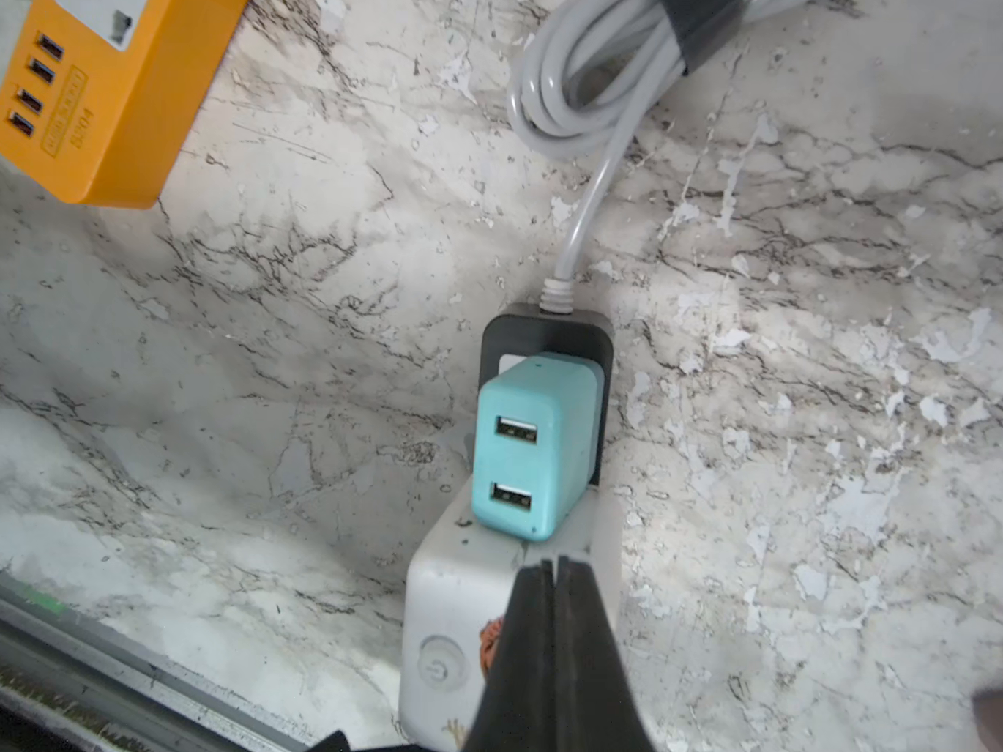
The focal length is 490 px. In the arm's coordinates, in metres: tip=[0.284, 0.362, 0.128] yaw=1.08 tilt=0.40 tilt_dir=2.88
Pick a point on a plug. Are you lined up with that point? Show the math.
Plug: at (539, 405)
Where the gripper would land: (557, 504)
Gap right in the image ≈ -0.005 m
Gap up in the image ≈ 0.026 m
Image right, in the arm's axes = (cos(yaw), sin(yaw)) = (cos(1.08), sin(1.08)) = (0.471, 0.882)
Image up, in the arm's axes = (-sin(yaw), cos(yaw)) = (-0.882, 0.471)
Move = gap right · image right + gap up · image up = -0.005 · (0.471, 0.882) + 0.026 · (-0.882, 0.471) = (-0.025, 0.008) m
Target = tip + move = (0.284, 0.362) + (-0.025, 0.008) = (0.259, 0.370) m
Length of the move = √((-0.025)² + 0.008²) = 0.026 m
Lined up (within 0.02 m)? 0.026 ≥ 0.02, so no
